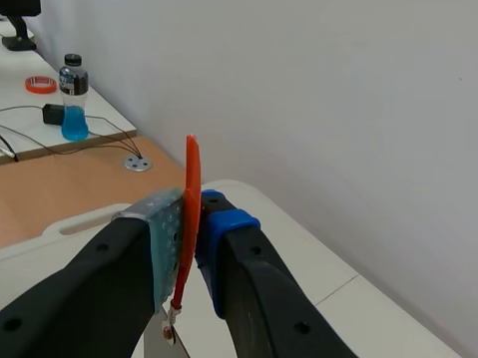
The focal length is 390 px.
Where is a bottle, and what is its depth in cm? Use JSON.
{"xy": [73, 76], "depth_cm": 95.4}
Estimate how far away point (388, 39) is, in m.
0.584
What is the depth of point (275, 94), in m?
0.773
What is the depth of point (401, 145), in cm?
61.8
